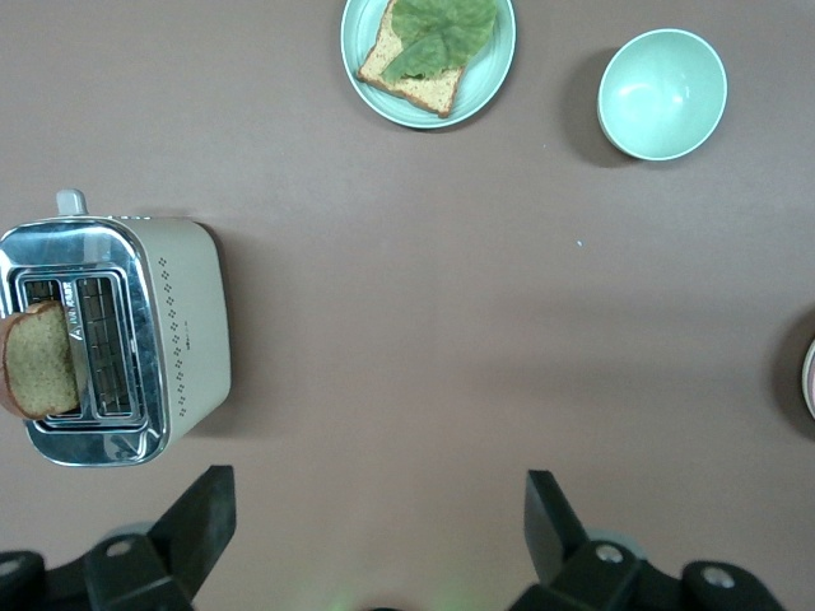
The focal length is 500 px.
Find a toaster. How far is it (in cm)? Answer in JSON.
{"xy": [136, 283], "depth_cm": 45.9}
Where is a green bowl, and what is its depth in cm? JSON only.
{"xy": [664, 85], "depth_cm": 55.8}
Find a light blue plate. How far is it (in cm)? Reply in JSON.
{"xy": [485, 73], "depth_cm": 57.0}
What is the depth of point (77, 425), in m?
0.49
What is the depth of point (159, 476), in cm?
68.4
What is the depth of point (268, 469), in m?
0.68
